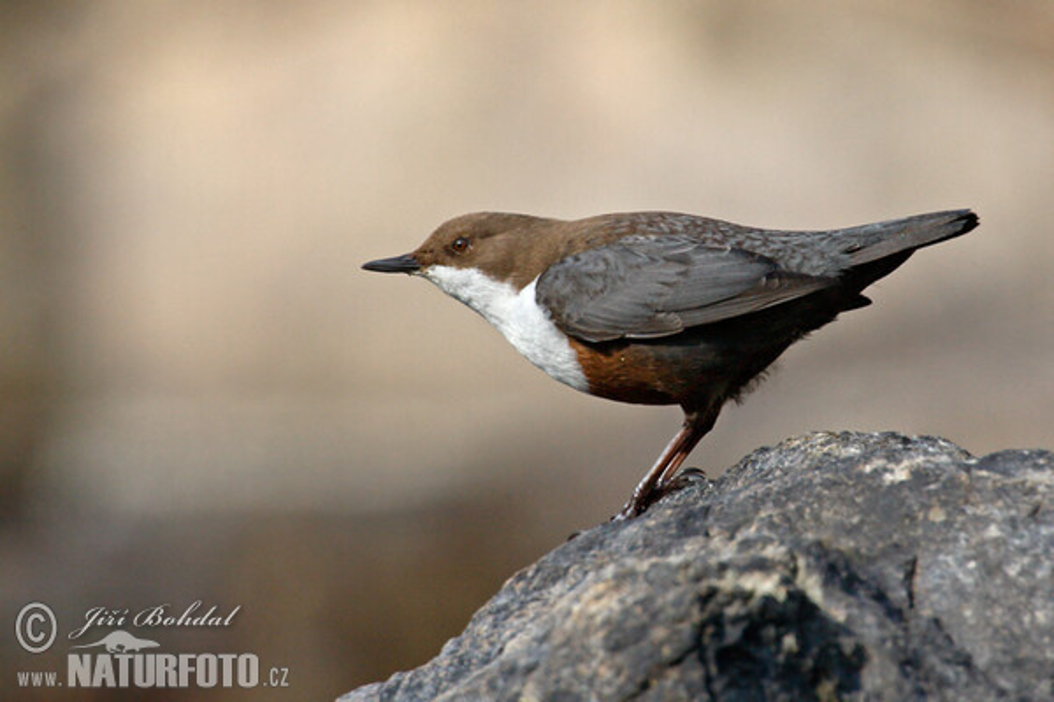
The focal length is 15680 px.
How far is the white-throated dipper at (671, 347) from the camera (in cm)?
435.9
